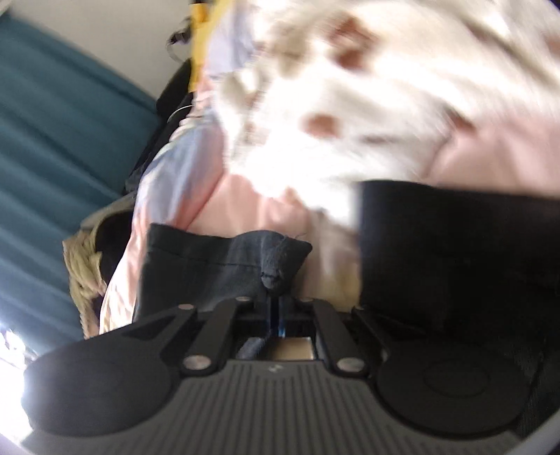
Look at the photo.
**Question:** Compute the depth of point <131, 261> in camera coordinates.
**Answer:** 32.8 cm

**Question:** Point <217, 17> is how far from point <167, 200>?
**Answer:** 47.6 cm

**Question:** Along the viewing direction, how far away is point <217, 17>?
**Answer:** 45.1 cm

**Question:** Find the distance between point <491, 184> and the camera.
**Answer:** 8.5 cm

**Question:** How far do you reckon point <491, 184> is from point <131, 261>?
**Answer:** 39.1 cm

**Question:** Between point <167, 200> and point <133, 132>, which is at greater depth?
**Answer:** Point <133, 132>

